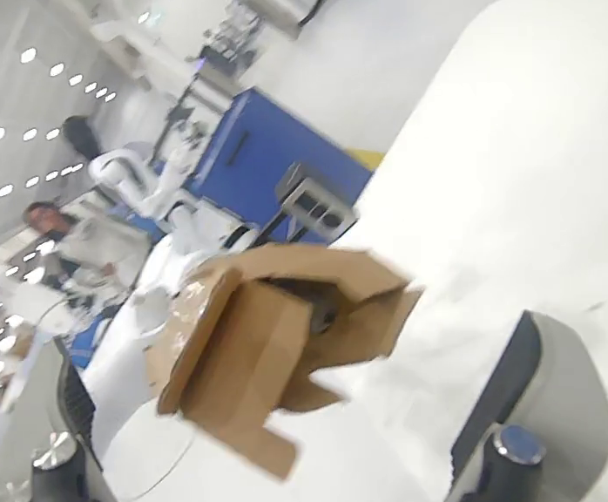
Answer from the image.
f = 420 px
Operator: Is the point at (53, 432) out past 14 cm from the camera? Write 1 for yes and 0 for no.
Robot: 0
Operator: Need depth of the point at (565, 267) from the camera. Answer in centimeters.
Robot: 37.6
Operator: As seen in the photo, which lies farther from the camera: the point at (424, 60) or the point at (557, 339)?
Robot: point at (424, 60)
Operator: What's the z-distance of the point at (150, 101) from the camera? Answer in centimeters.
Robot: 600.7
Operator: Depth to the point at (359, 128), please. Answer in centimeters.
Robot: 275.5
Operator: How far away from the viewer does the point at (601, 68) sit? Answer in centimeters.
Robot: 47.3
